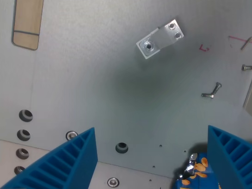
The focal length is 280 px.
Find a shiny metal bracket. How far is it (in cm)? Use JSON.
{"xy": [160, 38], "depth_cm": 29.2}
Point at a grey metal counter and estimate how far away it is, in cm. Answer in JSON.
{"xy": [92, 92], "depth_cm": 33.0}
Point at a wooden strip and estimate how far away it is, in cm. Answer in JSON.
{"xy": [27, 23], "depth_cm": 29.8}
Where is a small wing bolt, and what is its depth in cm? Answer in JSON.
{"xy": [216, 88], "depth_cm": 33.1}
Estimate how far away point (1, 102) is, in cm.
33.3
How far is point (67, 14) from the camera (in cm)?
29.5
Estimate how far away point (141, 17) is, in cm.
29.7
